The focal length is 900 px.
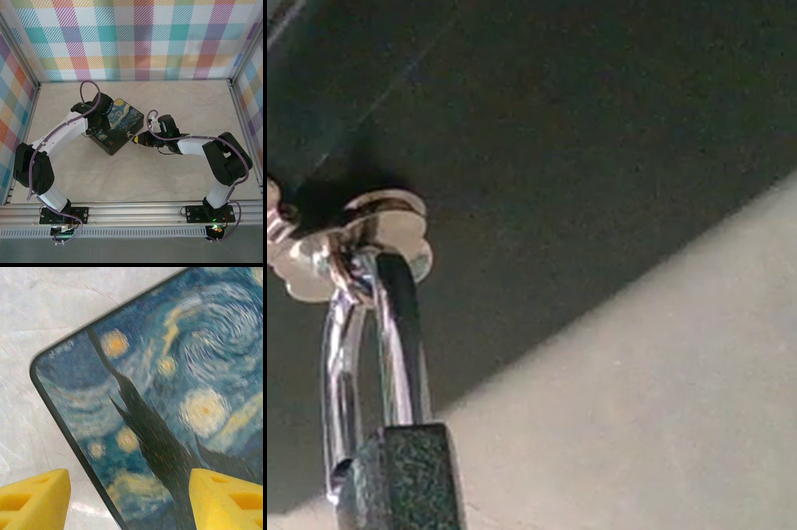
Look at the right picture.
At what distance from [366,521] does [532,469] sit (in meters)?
0.089

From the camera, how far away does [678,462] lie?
15.2 cm

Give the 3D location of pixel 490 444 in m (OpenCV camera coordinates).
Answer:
(-0.009, 0.036, 0.181)

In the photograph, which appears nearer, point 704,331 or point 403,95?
point 403,95

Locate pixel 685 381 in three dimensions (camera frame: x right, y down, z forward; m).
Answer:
(0.025, 0.019, 0.153)

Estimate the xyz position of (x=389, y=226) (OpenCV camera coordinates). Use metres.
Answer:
(-0.016, -0.004, 0.102)

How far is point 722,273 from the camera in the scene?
151mm

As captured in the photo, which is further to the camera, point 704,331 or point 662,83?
point 704,331

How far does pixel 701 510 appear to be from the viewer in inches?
5.82

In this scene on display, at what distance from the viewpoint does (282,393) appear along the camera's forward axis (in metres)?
0.142

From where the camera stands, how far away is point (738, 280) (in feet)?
0.489

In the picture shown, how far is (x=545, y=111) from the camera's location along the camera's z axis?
10.1 centimetres

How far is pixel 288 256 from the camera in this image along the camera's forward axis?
10.1 cm

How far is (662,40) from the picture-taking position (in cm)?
9.7

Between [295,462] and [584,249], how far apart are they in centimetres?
8.0

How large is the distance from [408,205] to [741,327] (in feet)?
0.219

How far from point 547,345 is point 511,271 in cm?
4.0

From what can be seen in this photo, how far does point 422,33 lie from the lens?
84mm

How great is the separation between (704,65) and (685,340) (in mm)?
62

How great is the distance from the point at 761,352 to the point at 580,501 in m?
0.044
